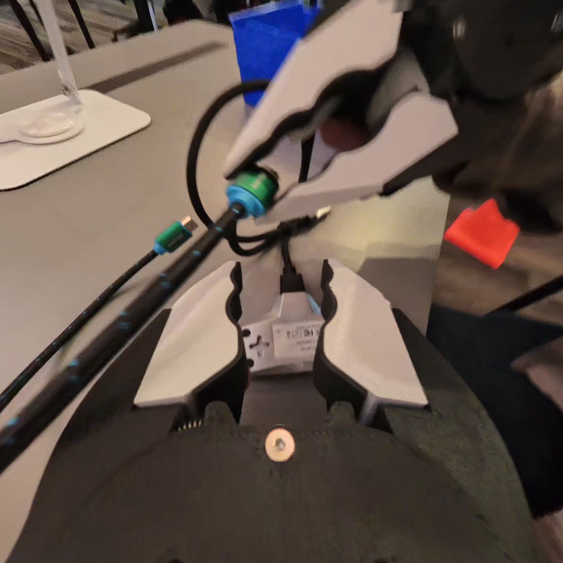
Estimate depth: the silver switch @ (283, 344). Answer in centimeters. Return JSON. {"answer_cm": 17.4}
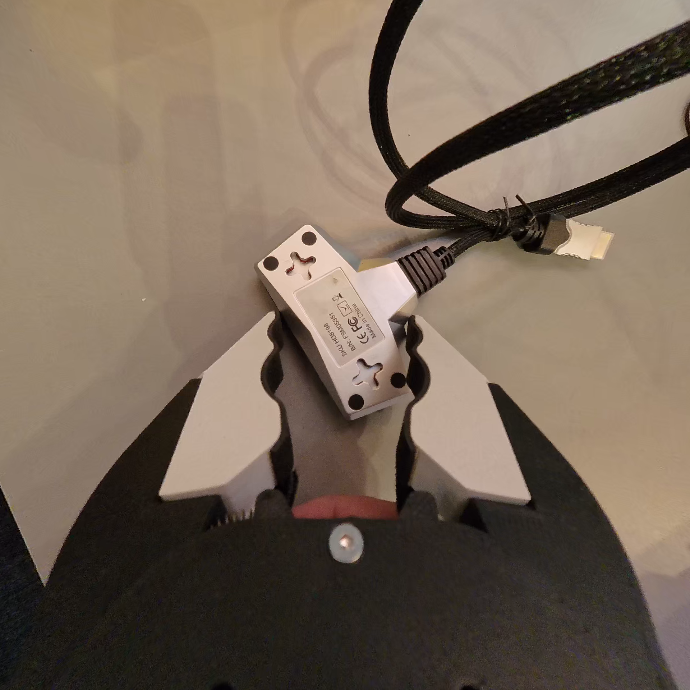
Estimate depth: the grey table @ (150, 150). Answer in centimeters. Return JSON. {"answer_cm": 15.5}
